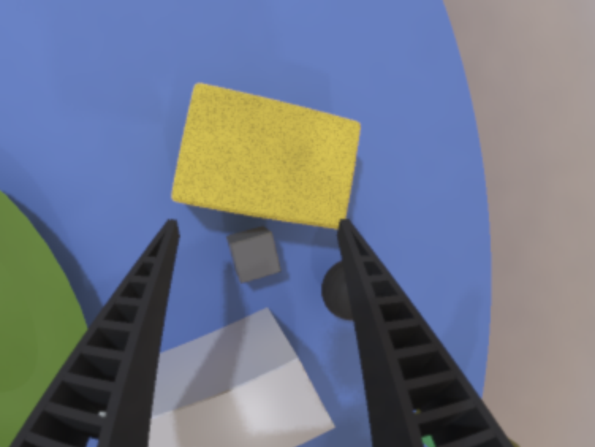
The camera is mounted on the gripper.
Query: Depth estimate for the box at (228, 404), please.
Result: About 143 mm
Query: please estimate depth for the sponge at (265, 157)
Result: About 159 mm
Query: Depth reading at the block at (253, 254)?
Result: About 179 mm
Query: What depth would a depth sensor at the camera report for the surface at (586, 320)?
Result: About 383 mm
